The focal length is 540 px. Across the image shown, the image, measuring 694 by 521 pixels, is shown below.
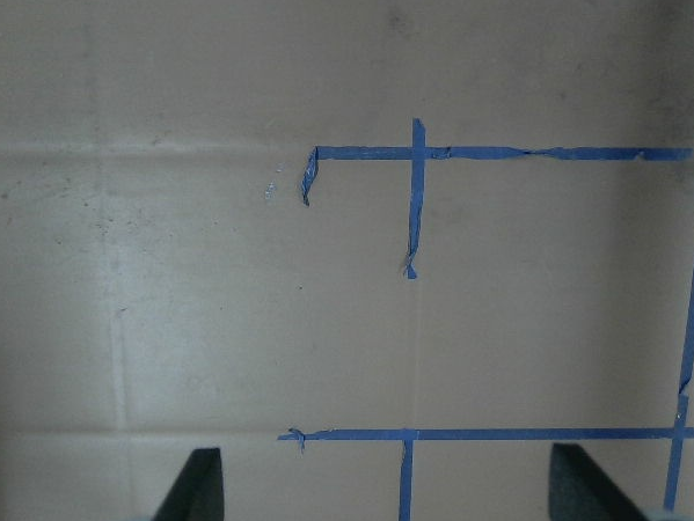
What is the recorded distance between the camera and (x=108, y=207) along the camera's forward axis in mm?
432

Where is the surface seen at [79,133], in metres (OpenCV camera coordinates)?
(-0.210, -0.100, 0.421)

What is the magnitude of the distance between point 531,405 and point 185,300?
31.0 cm

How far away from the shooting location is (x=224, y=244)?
1.443ft

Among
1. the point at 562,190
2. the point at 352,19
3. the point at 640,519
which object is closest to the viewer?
the point at 640,519

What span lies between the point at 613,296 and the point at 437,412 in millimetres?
179

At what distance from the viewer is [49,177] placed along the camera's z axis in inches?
16.80

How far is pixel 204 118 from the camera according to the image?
16.63 inches

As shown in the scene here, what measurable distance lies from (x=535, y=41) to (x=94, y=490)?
0.530 meters

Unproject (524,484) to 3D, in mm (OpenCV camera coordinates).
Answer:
(160, 202, 485)

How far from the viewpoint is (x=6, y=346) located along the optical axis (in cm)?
45.0

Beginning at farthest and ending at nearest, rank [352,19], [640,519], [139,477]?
1. [139,477]
2. [352,19]
3. [640,519]

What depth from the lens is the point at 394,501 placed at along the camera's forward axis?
1.589 feet

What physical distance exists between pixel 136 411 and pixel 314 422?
15.4cm

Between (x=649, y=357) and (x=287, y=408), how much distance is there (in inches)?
12.43

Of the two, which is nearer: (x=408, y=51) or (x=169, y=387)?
(x=408, y=51)

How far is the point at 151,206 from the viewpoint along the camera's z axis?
433 millimetres

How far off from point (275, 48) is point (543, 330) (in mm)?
319

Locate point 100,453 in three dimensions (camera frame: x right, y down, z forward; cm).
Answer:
(-21.6, 16.9, 46.9)

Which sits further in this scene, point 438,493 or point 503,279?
point 438,493

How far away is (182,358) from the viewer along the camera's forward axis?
456 millimetres

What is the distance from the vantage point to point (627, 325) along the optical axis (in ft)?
1.513

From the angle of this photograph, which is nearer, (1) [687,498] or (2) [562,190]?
(2) [562,190]
